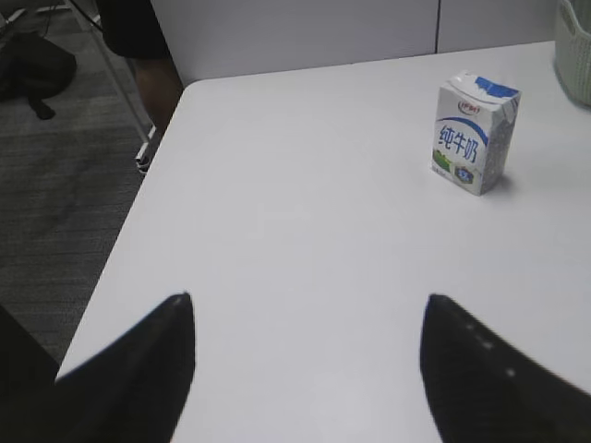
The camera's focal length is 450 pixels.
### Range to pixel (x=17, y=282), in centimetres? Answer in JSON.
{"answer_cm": 129.0}

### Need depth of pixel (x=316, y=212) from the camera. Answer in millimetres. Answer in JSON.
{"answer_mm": 476}

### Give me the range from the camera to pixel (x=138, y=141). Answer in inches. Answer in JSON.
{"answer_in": 66.3}

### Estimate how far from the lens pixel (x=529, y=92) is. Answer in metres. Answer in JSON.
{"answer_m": 0.572}

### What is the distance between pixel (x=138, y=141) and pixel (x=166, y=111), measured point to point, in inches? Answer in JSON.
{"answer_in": 20.8}

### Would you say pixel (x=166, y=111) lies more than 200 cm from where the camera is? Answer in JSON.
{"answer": false}

